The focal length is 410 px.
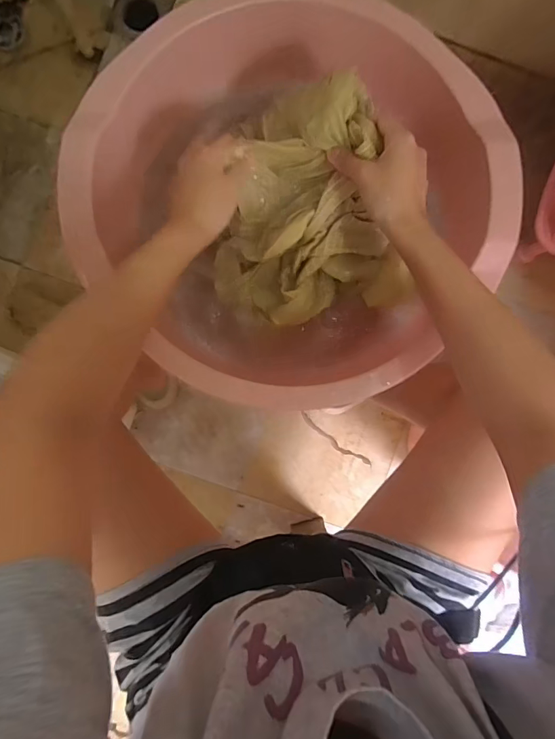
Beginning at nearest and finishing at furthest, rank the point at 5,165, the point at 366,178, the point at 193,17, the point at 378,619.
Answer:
the point at 378,619 < the point at 366,178 < the point at 193,17 < the point at 5,165

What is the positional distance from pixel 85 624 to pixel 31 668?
1.22 inches

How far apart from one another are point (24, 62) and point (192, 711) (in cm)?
115.6

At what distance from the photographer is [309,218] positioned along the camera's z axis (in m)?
0.429

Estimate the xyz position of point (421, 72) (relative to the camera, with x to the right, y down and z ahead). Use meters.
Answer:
(0.152, -0.314, 0.430)

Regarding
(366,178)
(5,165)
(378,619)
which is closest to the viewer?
(378,619)

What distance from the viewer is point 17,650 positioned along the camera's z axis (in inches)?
6.74

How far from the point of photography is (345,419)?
891 millimetres

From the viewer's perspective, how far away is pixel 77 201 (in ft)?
1.306

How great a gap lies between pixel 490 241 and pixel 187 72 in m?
0.380

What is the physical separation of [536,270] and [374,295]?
66.0 cm

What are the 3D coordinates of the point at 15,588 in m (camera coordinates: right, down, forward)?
(-0.119, 0.100, 0.185)

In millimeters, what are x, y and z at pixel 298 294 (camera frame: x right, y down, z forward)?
(24, -84, 458)

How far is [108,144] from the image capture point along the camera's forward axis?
40.7cm

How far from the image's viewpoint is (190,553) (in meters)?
0.472

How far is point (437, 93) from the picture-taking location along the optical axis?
429mm

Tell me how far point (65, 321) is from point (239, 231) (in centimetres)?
25.1

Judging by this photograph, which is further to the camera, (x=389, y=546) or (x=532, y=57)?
(x=532, y=57)

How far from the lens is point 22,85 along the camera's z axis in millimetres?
864

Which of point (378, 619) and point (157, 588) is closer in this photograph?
point (378, 619)

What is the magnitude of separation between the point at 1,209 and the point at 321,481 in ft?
2.963

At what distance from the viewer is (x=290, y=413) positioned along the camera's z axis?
0.891m

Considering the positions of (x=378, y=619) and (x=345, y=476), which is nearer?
(x=378, y=619)
